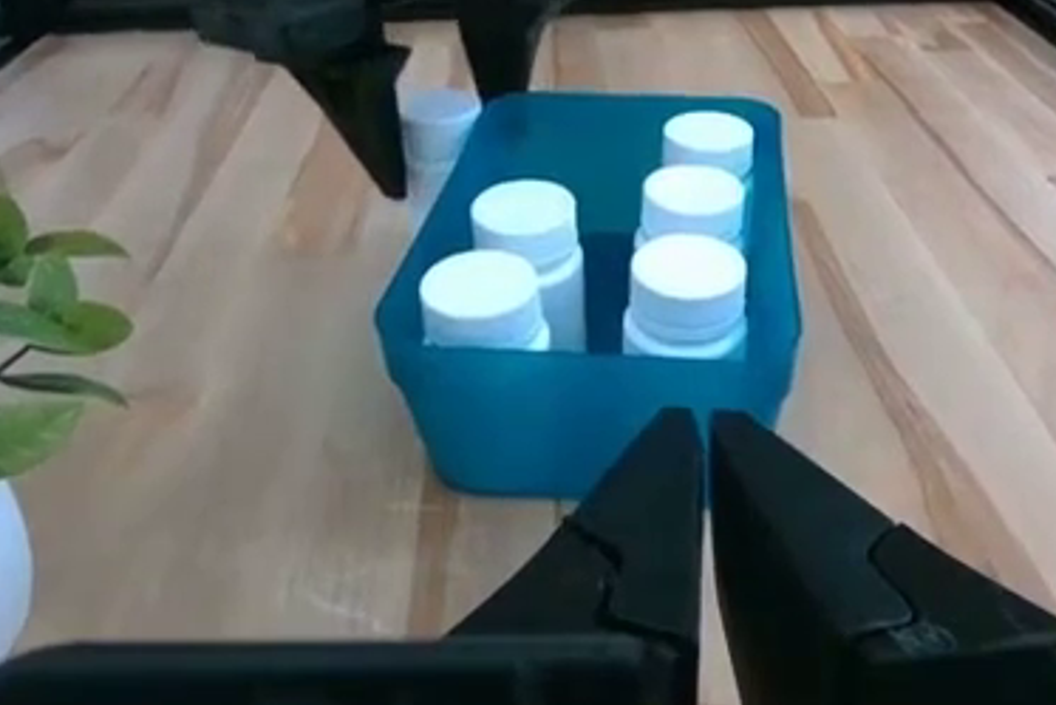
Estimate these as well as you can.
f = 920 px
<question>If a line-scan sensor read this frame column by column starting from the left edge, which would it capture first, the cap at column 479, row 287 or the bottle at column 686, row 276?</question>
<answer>the cap</answer>
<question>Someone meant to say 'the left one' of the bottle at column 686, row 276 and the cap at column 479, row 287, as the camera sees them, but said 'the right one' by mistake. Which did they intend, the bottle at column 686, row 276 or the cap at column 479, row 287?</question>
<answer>the cap</answer>
